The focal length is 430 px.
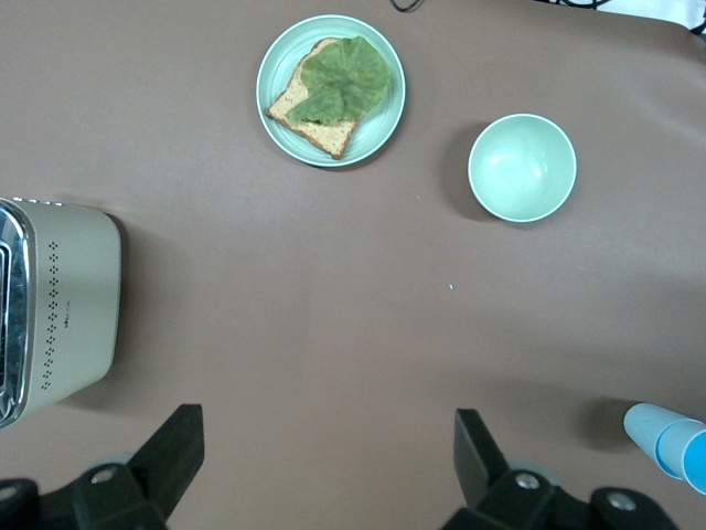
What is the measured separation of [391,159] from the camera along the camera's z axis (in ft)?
1.946

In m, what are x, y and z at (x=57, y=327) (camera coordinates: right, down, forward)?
(-0.343, 0.066, 0.487)

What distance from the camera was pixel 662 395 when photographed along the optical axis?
597 mm

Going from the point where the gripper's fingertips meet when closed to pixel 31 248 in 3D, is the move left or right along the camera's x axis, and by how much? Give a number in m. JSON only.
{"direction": "left", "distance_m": 0.332}

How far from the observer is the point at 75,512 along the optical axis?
95 mm

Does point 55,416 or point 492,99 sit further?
point 55,416

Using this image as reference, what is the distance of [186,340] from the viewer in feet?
2.033

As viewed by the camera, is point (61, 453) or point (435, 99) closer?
point (435, 99)

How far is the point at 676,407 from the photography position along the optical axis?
597 millimetres

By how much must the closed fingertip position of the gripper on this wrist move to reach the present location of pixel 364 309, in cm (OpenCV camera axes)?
(2.2, -0.6, 44.2)

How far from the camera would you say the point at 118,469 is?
108mm

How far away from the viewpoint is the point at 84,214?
0.552m

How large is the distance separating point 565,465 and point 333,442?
1.097 ft

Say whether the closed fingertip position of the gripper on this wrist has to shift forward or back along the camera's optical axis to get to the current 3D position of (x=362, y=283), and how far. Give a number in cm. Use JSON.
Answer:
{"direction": "forward", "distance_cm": 44.0}

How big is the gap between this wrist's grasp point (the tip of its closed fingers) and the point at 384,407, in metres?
0.472

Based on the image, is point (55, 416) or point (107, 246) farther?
point (55, 416)

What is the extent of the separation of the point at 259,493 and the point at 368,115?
22.30 inches

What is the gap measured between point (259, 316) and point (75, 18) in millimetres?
493

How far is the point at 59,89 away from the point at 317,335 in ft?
1.666

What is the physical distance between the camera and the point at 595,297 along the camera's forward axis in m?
0.593

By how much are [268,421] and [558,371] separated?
421 mm

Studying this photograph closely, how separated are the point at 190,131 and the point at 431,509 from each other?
645mm

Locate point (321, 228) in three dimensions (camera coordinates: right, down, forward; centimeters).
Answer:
(-4.9, -5.9, 60.3)

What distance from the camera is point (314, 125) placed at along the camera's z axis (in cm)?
56.9

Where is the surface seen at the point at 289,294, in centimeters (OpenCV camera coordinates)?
(-9.5, 3.5, 61.0)
